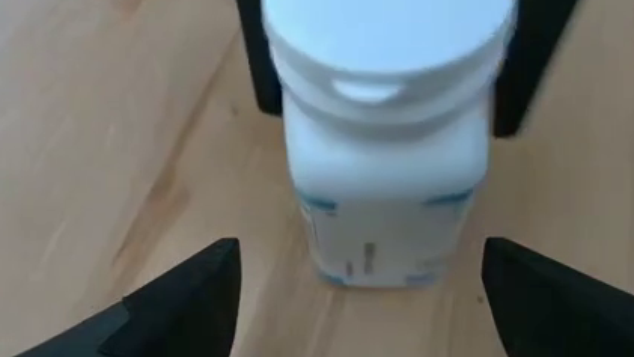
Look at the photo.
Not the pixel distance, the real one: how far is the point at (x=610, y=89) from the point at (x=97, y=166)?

Going straight from the point at (x=610, y=89) to the point at (x=97, y=166) covers 6.7 inches.

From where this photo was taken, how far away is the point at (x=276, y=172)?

The point at (x=276, y=172) sits 6.1 inches from the camera.

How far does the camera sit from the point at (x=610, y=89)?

The depth of the point at (x=610, y=89) is 6.2 inches.

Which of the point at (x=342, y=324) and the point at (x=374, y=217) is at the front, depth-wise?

In this photo, of the point at (x=342, y=324) and the point at (x=374, y=217), the one closer to the camera is the point at (x=374, y=217).

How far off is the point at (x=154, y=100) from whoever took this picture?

The estimated depth of the point at (x=154, y=100) from the camera is 6.8 inches.

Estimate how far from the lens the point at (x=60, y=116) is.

The point at (x=60, y=116) lies at roughly 6.9 inches from the camera.

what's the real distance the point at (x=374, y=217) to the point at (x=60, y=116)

From the point at (x=374, y=217) to the point at (x=60, y=116) it is 5.4 inches.

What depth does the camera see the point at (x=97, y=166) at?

The point at (x=97, y=166) sits 6.4 inches from the camera.

